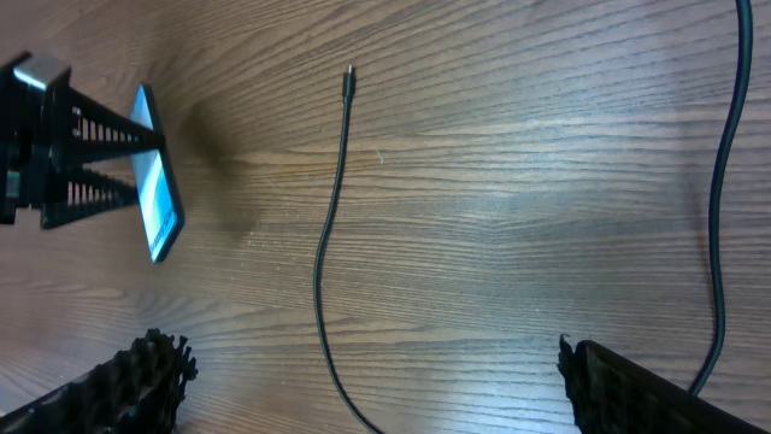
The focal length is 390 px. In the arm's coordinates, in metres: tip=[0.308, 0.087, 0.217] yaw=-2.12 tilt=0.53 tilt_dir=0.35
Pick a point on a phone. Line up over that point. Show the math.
Phone: pixel (157, 185)
Where the gripper would land: (507, 232)
Gap right in the picture ≈ -0.272 m
Gap up in the picture ≈ 0.035 m
Picture right, in the arm's axes = (cos(yaw), sin(yaw)) = (cos(-2.12), sin(-2.12)) = (-0.522, -0.853)
Picture up, in the arm's axes = (-sin(yaw), cos(yaw)) = (0.853, -0.522)
Move = gap right × picture right + gap up × picture up = -0.272 × (-0.522, -0.853) + 0.035 × (0.853, -0.522) = (0.172, 0.214) m
Goal = tip + move = (0.308, 0.087) + (0.172, 0.214) = (0.480, 0.301) m
Distance to move = √(0.172² + 0.214²) = 0.275 m
Lined up to begin with (within 0.02 m)? 0.275 ≥ 0.02, so no
